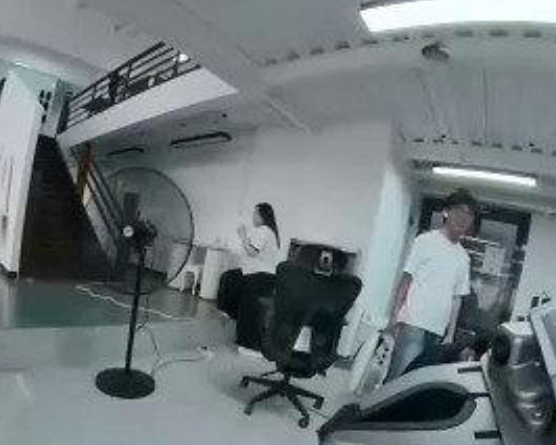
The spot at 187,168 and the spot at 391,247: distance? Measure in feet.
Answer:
11.1 feet
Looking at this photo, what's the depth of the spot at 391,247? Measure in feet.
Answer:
14.0 feet
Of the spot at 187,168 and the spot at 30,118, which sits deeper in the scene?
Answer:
the spot at 187,168
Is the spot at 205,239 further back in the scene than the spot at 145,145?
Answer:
no
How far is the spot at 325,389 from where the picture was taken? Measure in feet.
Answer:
8.6 feet
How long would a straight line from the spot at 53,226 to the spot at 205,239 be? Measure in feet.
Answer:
8.3 feet
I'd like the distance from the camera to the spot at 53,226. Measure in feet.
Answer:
14.0 feet
